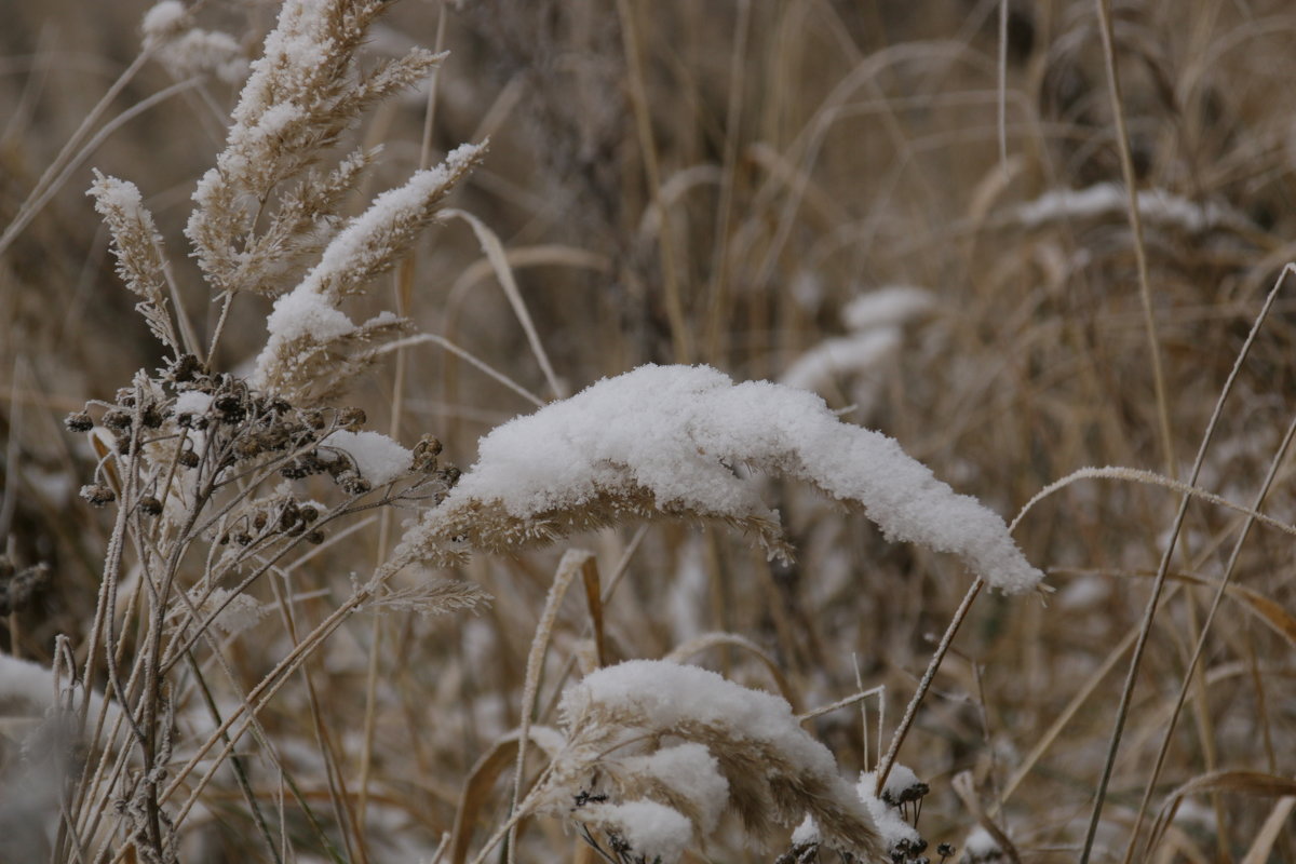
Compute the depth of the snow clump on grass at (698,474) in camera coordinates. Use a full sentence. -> The snow clump on grass at (698,474) sits 417 mm from the camera.
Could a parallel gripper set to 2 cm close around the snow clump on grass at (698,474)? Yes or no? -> no
